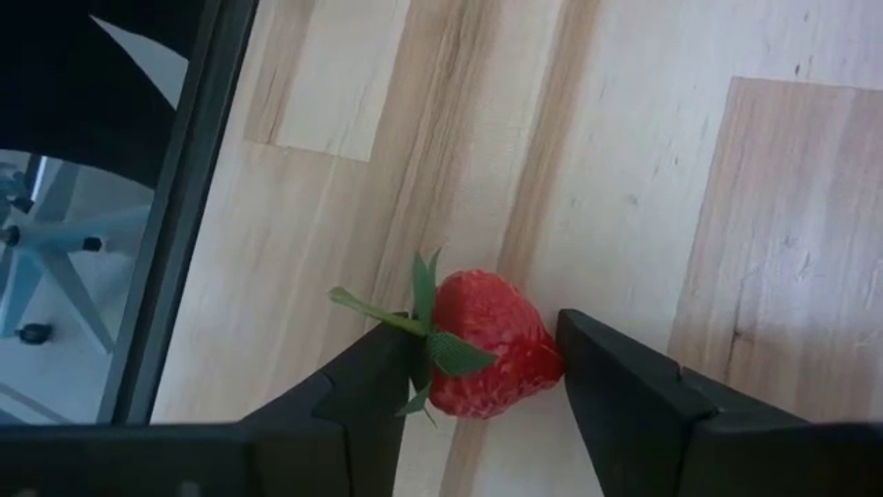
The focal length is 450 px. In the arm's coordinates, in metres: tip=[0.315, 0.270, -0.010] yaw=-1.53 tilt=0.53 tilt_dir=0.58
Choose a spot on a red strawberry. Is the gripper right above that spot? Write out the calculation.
Red strawberry: at (486, 312)
Spot straight below the gripper: (487, 327)
Gap right in the image ≈ 0.001 m
Gap up in the image ≈ 0.004 m
Image right, in the arm's axes = (cos(yaw), sin(yaw)) = (cos(-1.53), sin(-1.53)) = (0.041, -0.999)
Image up, in the arm's axes = (-sin(yaw), cos(yaw)) = (0.999, 0.041)
Move = gap right × image right + gap up × image up = 0.001 × (0.041, -0.999) + 0.004 × (0.999, 0.041) = (0.004, -0.001) m
New position = tip + move = (0.315, 0.270) + (0.004, -0.001) = (0.319, 0.269) m
Distance to move = √(0.004² + (-0.001)²) = 0.004 m
Lined up (within 0.02 m)? 0.004 < 0.02, so yes
